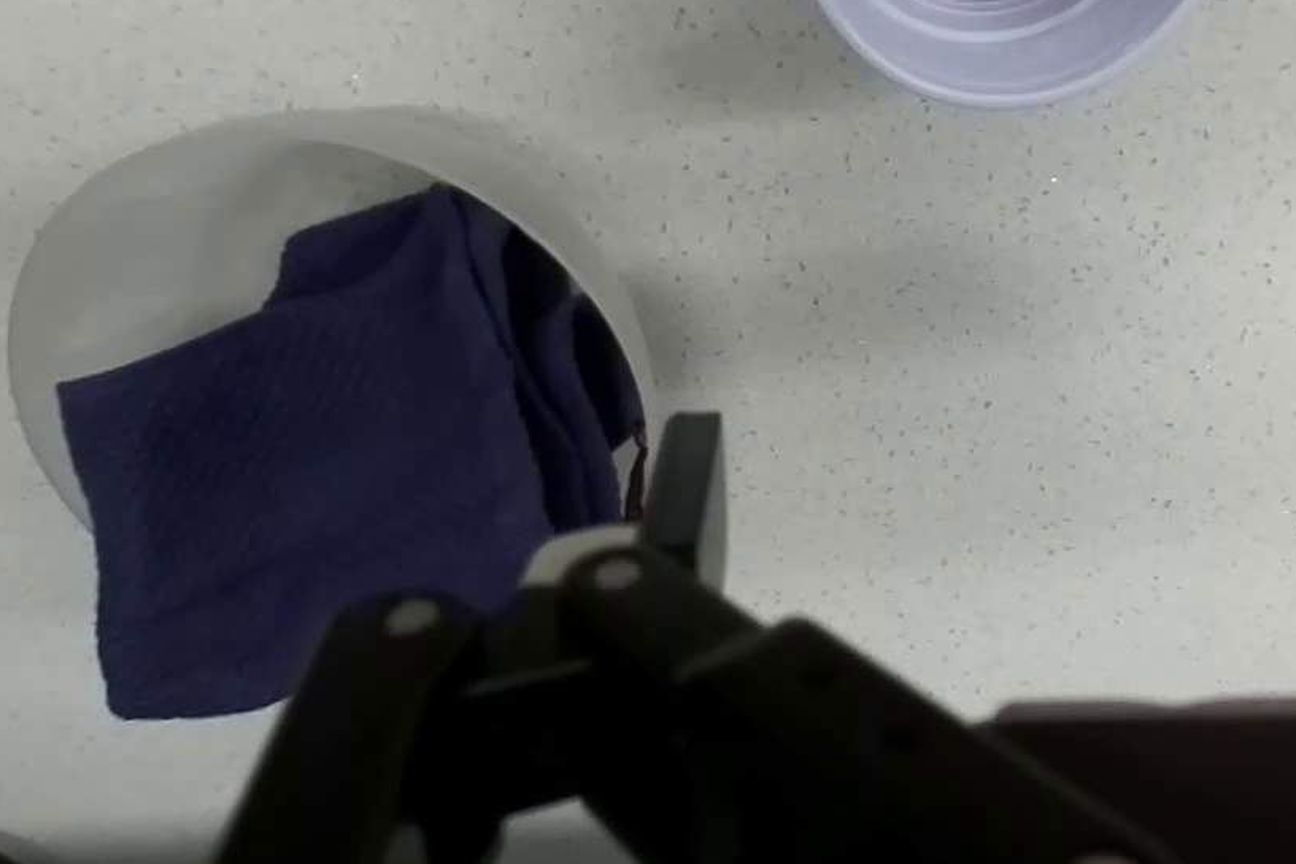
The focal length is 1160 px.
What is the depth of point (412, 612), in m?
0.108
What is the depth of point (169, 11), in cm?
39.4
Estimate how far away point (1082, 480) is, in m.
0.470
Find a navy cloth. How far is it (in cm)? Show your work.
Position in the image: (339, 456)
Edges: (97, 548), (605, 330)
Size in pixels = sqrt((605 - 97)^2 + (548 - 330)^2) = 553 px
Actual size ≈ 17.7 cm
Depth = focal length * actual size / size in pixels = 1160 * 17.7 / 553 = 37.1 cm
